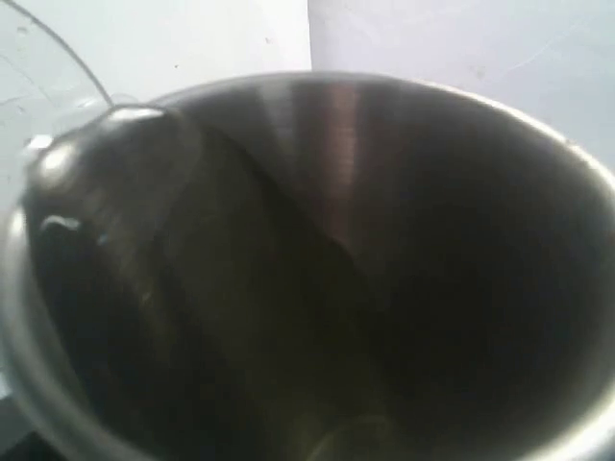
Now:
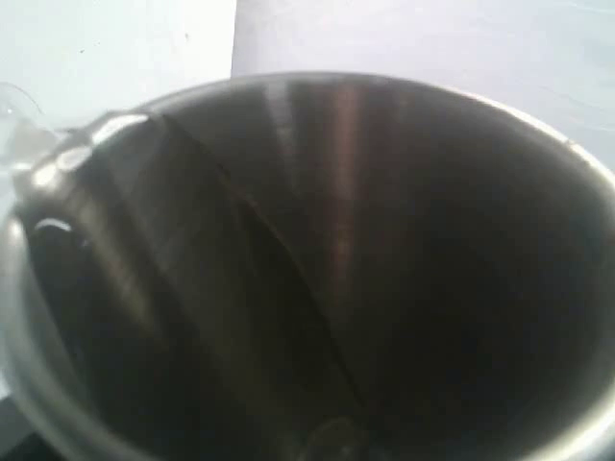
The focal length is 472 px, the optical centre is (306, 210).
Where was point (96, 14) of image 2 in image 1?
[178, 31]
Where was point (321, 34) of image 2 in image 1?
[393, 15]
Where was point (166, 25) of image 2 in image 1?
[241, 33]
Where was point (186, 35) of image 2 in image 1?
[260, 40]
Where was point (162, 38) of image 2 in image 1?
[240, 47]
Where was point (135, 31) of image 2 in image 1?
[215, 42]
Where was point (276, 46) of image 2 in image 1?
[347, 38]
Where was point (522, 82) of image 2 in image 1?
out of view
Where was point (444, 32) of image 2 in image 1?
out of view
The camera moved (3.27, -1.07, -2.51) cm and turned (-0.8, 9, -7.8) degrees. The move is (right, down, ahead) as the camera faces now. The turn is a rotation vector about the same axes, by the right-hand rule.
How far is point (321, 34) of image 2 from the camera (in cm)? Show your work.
In image 1: (393, 15)
Lens distortion: small
With the camera's turn undone = (393, 15) rotated by (0.8, -9, 7.8) degrees = (344, 20)
Disparity in x = 344 - 321 = 23 px
Pixels from centre = 344 - 306 = 38 px
Depth = (focal length * move right - pixels from centre * move ahead) / disparity = (472 * 3.27 - 38 * (-2.51)) / 23 = (1543.44 - (-95.38)) / 23 = 1638.82 / 23 = 71.3 cm
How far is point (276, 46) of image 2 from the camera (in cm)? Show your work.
In image 1: (347, 38)
Lens distortion: small
With the camera's turn undone = (347, 38) rotated by (0.8, -9, 7.8) degrees = (296, 34)
Disparity in x = 296 - 276 = 20 px
Pixels from centre = 296 - 306 = -10 px
Depth = (focal length * move right - pixels from centre * move ahead) / disparity = (472 * 3.27 - (-10) * (-2.51)) / 20 = (1543.44 - 25.1) / 20 = 1518.34 / 20 = 75.9 cm
